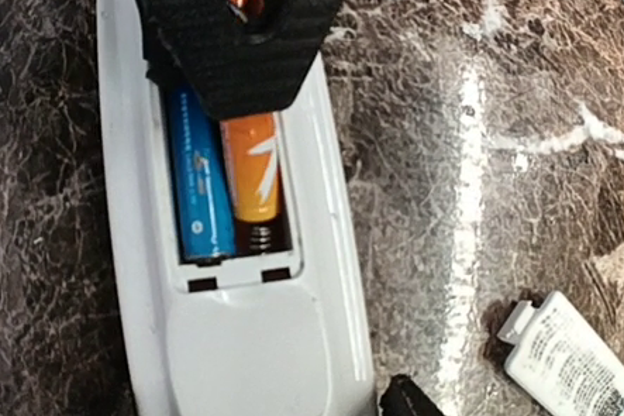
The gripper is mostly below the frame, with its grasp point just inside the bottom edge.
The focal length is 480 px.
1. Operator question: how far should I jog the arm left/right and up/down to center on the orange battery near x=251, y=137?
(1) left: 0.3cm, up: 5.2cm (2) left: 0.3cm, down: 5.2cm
(1) left: 0.3cm, up: 5.2cm
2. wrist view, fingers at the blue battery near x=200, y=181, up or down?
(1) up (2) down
(1) up
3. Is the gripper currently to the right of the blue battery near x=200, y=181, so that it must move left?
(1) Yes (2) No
(1) Yes
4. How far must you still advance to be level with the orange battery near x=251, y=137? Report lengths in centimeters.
1.9cm
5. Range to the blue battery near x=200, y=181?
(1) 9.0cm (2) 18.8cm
(1) 9.0cm
